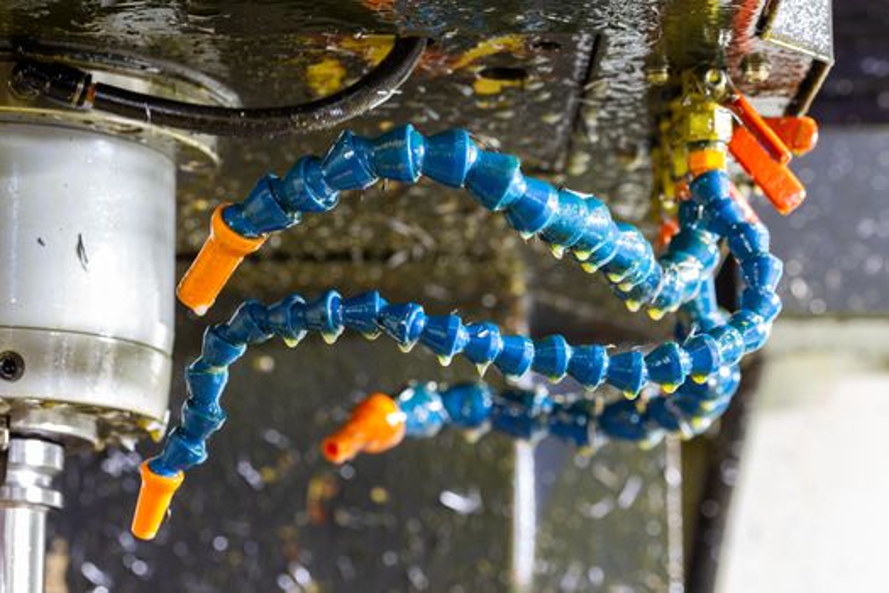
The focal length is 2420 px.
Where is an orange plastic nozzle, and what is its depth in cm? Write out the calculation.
Pixel: (214, 265)
Edges: (188, 307), (234, 231)
Size in pixels = sqrt((234 - 188)**2 + (307 - 231)**2) = 89 px
True size ~ 3.0 cm
Depth = focal length * true size / size in pixels = 2420 * 3.0 / 89 = 81.6 cm
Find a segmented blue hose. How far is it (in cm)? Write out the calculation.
Pixel: (485, 339)
Edges: (210, 329), (774, 293)
Size in pixels = sqrt((774 - 210)**2 + (329 - 293)**2) = 565 px
True size ~ 19.2 cm
Depth = focal length * true size / size in pixels = 2420 * 19.2 / 565 = 82.2 cm
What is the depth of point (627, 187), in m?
1.002
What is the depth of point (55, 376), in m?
0.828
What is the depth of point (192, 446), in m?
0.847
